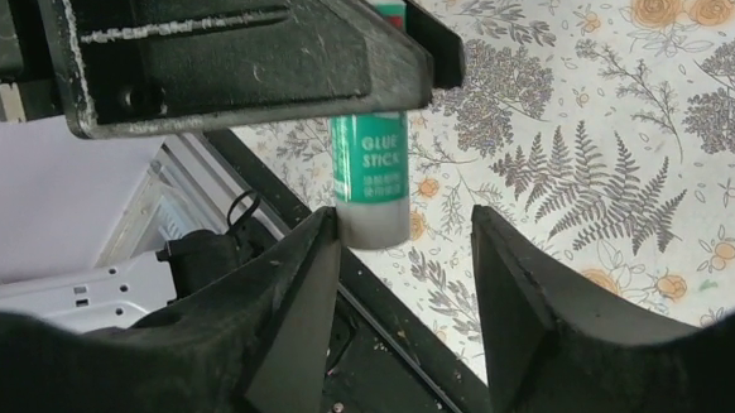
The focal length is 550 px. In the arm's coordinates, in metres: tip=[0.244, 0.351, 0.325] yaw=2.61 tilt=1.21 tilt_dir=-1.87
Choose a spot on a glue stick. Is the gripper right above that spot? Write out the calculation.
Glue stick: at (370, 167)
Going straight down, the gripper lands at: (405, 218)
Offset right in the image ≈ 0.004 m
Offset up in the image ≈ 0.011 m
Image right, in the arm's axes = (cos(yaw), sin(yaw)) = (cos(2.61), sin(2.61)) = (-0.862, 0.507)
Image up, in the arm's axes = (-sin(yaw), cos(yaw)) = (-0.507, -0.862)
Move = offset right × image right + offset up × image up = 0.004 × (-0.862, 0.507) + 0.011 × (-0.507, -0.862) = (-0.009, -0.007) m
Goal = tip + move = (0.244, 0.351) + (-0.009, -0.007) = (0.235, 0.344) m
Distance to move = √((-0.009)² + (-0.007)²) = 0.011 m
Lined up (within 0.02 m)? 0.011 < 0.02, so yes
